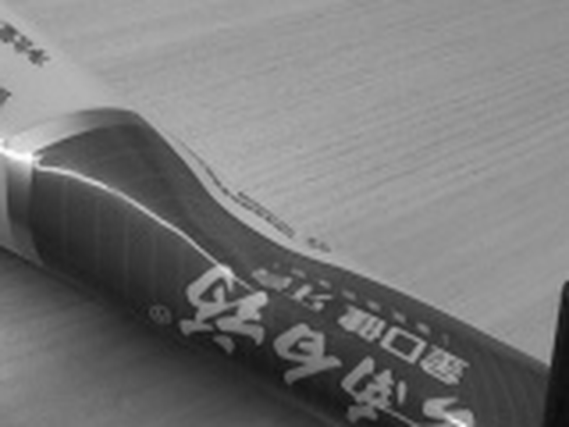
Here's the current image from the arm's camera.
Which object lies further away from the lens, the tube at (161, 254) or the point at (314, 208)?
point at (314, 208)
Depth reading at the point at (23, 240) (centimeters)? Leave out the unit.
11.7
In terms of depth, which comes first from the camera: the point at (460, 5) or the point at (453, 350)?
point at (453, 350)
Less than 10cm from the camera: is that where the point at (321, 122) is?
No
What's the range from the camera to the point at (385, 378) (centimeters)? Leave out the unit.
11.8
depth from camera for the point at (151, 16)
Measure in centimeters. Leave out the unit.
16.4
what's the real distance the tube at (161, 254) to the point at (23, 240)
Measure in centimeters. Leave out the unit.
2.3
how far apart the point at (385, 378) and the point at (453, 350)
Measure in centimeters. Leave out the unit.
1.4
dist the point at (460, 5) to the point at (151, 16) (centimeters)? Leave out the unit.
8.3
